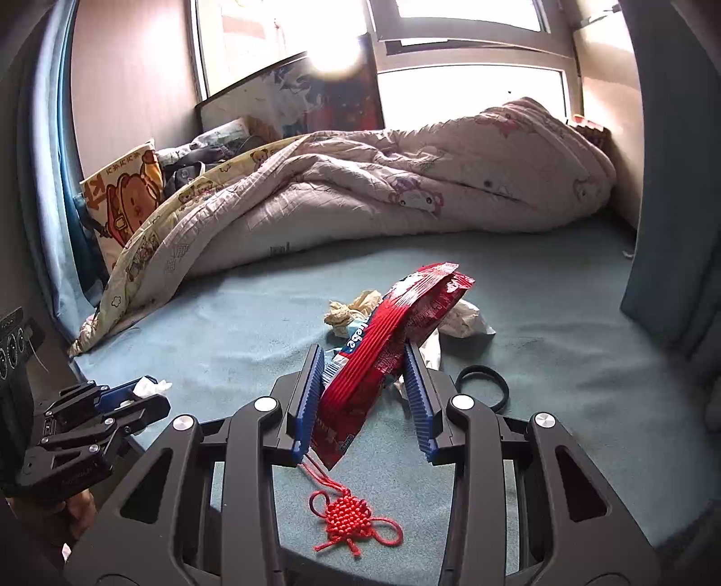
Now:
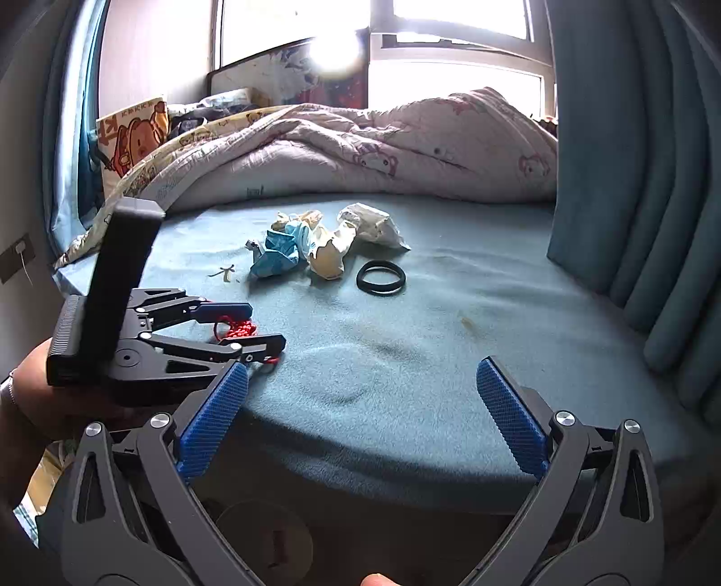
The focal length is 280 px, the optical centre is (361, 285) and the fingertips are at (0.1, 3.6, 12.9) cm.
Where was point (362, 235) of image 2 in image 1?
[445, 329]
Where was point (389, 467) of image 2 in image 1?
out of view
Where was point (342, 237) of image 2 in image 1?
[429, 348]
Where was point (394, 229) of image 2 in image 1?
[482, 320]
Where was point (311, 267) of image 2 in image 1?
[399, 389]
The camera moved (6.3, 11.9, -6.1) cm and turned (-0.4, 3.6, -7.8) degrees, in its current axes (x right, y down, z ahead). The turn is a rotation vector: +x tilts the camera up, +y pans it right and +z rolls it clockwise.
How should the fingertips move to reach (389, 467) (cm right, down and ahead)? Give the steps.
In image 1: out of view, so can't triangulate
Depth ≈ 13.4 cm
Right of the camera ≈ 1.6 cm
Down from the camera ≈ 10.3 cm
Offset = (right, down, depth) - fingertips = (1.6, 10.3, 13.4) - (0.1, 3.6, 12.9) = (1.5, 6.7, 0.5) cm
Between the fingers? no
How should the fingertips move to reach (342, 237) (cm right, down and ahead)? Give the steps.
In image 1: (429, 348)
Lens distortion: small
Without the rotation = (429, 348) rotated by (0.4, -3.6, 7.8) degrees = (402, 353)
Parallax in y = 353 - 237 = 116 px
Pixels from centre = 353 - 285 = 68 px
Depth = (focal length · move down - pixels from centre · move ahead) / parallax = (280 · 11.9 - 68 · (-6.1)) / 116 = (3332 - (-414.8)) / 116 = 3746.8 / 116 = 32.3 cm
Right of the camera = (x - centre x) · depth / focal length = (342 - 361) · 32.3 / 280 = -2.2 cm
Down from the camera = (y - centre y) · depth / focal length = (237 - 285) · 32.3 / 280 = -5.5 cm
Offset = (right, down, depth) - fingertips = (-2.2, -5.5, 32.3) - (0.1, 3.6, 12.9) = (-2.3, -9.1, 19.4) cm
Between the fingers? no
